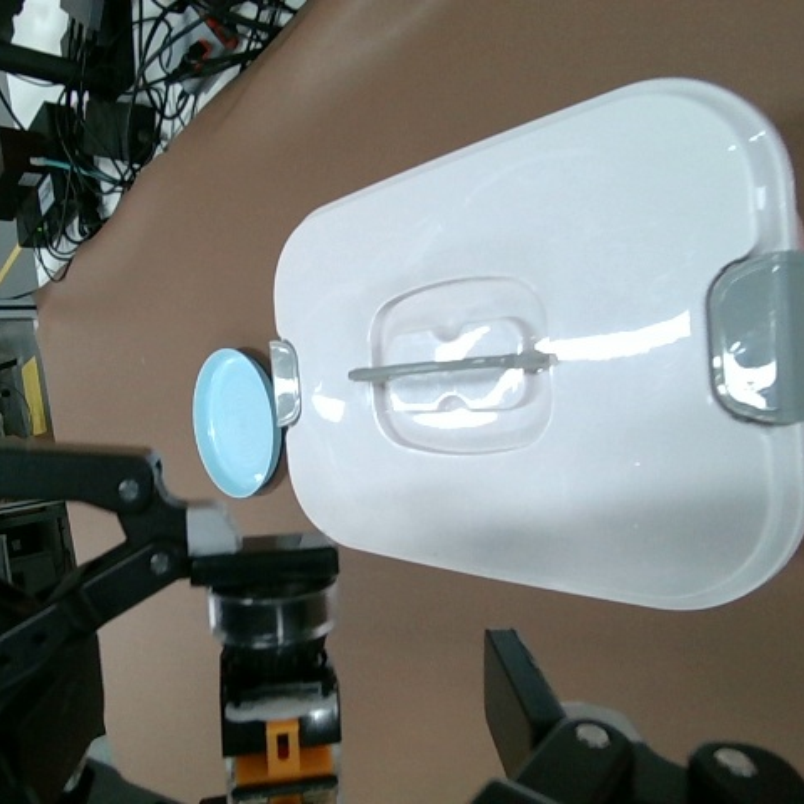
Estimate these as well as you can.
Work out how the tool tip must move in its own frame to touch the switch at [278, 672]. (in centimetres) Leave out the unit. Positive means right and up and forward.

[-0.3, -0.5, -0.7]

